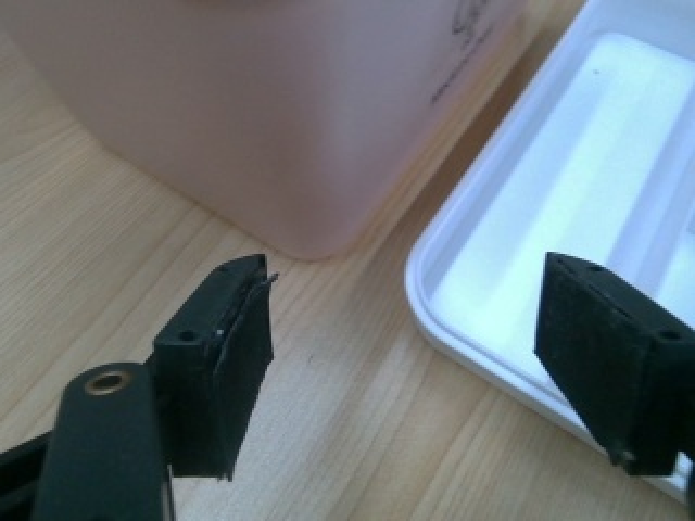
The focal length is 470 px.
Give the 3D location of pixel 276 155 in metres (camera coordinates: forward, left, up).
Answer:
(0.142, 0.021, 0.032)

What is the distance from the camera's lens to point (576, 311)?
0.086 m

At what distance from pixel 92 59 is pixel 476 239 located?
0.157 m

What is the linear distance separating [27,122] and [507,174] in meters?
0.235

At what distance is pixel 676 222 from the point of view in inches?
7.97

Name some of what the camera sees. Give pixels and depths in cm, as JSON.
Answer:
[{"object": "box", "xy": [276, 107], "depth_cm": 12.5}]

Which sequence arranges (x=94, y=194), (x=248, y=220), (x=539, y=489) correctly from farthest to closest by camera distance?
(x=94, y=194), (x=248, y=220), (x=539, y=489)

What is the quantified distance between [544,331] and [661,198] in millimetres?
154

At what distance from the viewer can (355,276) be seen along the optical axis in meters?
0.196

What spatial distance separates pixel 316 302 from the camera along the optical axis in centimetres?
19.2

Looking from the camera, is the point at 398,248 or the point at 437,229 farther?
the point at 398,248

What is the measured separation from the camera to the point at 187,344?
0.226 feet

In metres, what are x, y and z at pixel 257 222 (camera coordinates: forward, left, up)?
(0.188, 0.036, 0.015)

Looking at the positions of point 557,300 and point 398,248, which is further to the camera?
point 398,248

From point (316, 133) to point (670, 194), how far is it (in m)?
0.172

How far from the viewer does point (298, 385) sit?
17.8cm

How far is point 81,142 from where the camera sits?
0.230 meters

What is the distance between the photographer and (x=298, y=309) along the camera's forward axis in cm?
19.1
